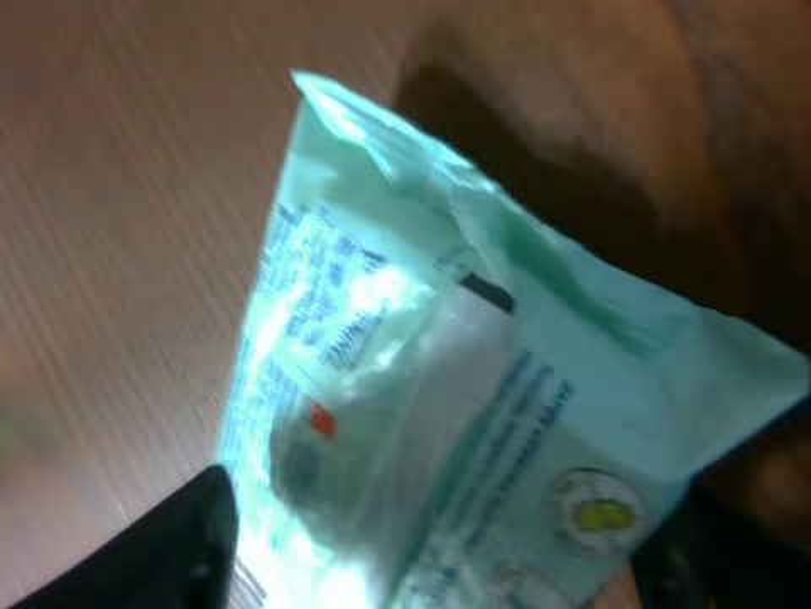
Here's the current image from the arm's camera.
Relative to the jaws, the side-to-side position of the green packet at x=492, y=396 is 10 millimeters right.
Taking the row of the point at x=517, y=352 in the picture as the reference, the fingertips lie below it.
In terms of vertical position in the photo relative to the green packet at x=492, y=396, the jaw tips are further down.
